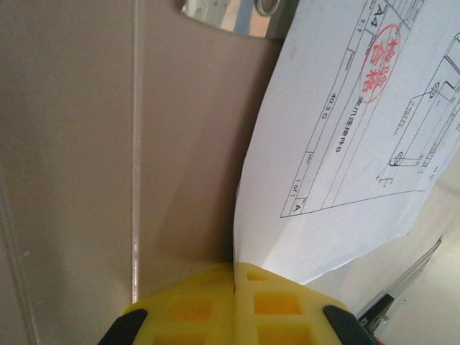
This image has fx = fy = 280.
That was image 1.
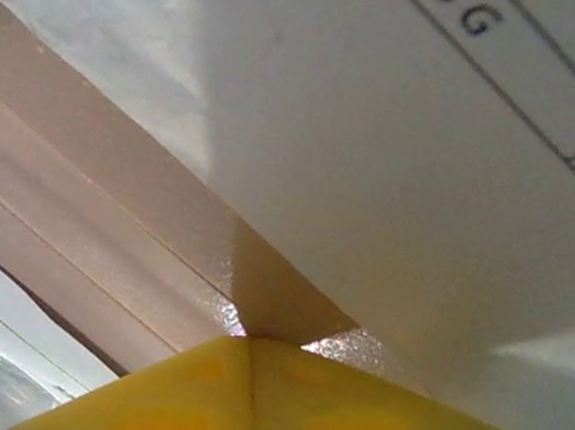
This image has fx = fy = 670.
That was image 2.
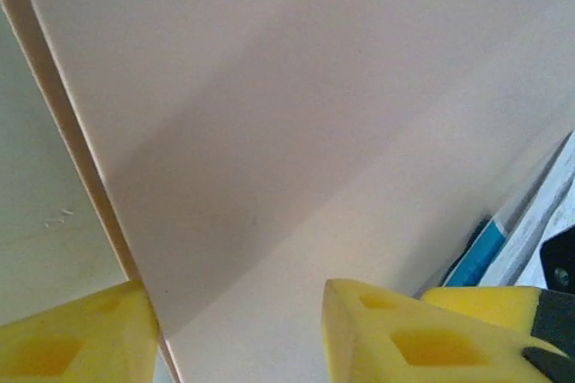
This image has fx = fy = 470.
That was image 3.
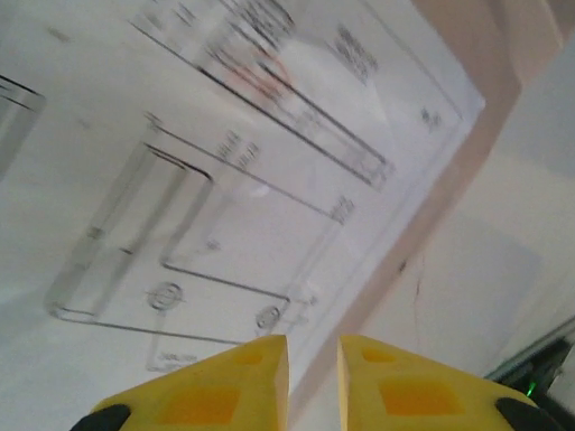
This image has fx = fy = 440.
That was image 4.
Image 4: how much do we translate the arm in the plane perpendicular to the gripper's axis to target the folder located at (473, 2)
5.0 centimetres right, then 6.6 centimetres up
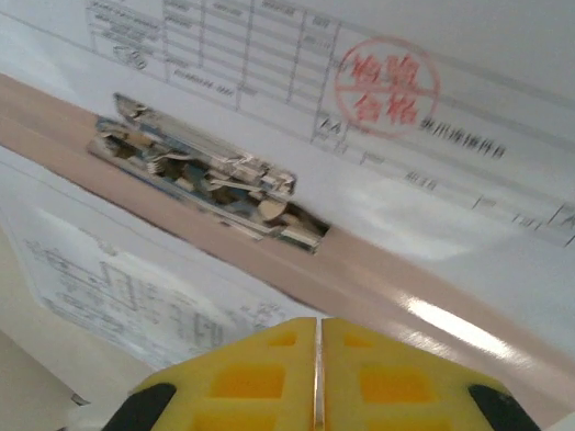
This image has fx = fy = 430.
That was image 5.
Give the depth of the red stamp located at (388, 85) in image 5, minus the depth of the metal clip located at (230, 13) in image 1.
5.0 centimetres
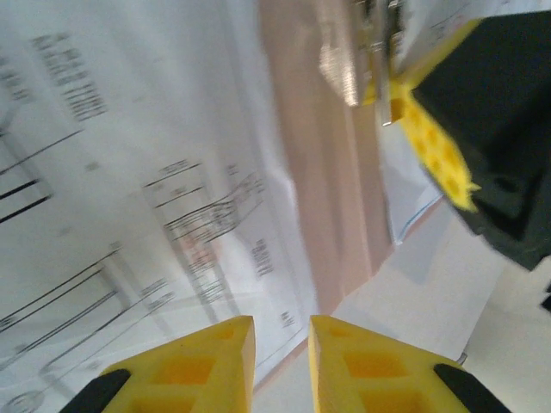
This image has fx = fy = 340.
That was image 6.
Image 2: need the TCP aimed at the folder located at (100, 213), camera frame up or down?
up
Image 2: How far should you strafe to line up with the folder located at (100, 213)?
1.9 centimetres left
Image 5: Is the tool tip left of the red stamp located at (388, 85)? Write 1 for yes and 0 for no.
1
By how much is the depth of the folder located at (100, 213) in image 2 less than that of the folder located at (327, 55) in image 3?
3.9 centimetres
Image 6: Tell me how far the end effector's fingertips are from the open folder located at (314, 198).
6.4 centimetres
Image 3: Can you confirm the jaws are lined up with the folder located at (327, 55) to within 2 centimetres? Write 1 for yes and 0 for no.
0
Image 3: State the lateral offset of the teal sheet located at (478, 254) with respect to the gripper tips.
13.6 centimetres right
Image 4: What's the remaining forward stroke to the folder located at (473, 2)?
7.9 centimetres
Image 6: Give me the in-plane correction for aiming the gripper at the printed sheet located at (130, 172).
3.9 centimetres left, then 4.2 centimetres up
